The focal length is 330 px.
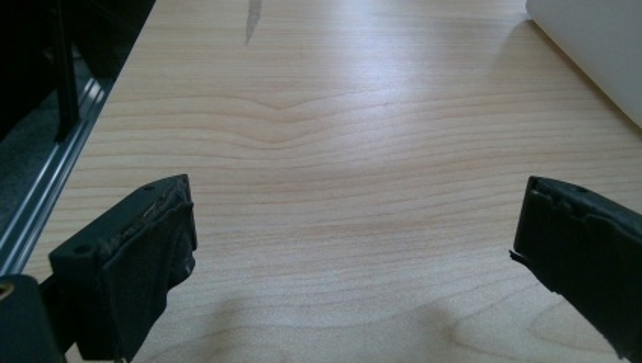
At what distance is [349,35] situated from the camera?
0.728 ft

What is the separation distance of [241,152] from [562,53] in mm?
222

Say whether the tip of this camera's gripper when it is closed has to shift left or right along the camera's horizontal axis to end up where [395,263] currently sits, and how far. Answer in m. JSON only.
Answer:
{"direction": "right", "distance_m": 0.018}

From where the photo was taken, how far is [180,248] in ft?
0.269

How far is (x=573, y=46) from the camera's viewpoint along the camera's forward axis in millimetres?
203

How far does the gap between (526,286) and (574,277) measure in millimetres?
50

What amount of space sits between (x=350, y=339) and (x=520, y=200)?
0.313 ft

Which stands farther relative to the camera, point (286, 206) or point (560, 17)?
point (560, 17)

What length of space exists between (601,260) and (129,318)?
0.313 feet

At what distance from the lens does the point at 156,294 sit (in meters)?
0.073

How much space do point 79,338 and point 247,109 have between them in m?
0.129

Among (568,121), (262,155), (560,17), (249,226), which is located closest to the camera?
(249,226)

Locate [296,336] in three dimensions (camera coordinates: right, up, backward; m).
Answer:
(-0.008, -0.050, -0.105)

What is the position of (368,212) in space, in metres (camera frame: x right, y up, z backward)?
(0.019, -0.013, -0.135)

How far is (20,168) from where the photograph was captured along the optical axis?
74.6 centimetres

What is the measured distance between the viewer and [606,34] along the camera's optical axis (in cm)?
18.2

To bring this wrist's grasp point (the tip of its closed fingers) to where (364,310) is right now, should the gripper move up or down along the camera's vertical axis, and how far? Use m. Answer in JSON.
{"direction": "down", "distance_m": 0.036}

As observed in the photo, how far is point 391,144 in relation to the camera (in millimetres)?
159

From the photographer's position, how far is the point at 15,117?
0.767m

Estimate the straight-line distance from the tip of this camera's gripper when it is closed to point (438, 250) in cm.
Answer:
4.2

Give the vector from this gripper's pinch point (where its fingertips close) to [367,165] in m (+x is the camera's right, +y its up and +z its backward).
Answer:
(0.011, 0.015, -0.037)

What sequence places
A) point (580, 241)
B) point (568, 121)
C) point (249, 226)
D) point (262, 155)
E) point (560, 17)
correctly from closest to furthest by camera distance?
point (580, 241), point (249, 226), point (262, 155), point (568, 121), point (560, 17)

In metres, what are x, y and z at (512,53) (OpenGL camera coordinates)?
(0.127, 0.085, -0.217)

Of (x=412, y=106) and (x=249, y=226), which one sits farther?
(x=412, y=106)

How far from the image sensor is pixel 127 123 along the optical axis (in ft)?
0.531

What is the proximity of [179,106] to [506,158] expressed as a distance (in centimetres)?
16.6

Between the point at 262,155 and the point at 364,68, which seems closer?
the point at 262,155
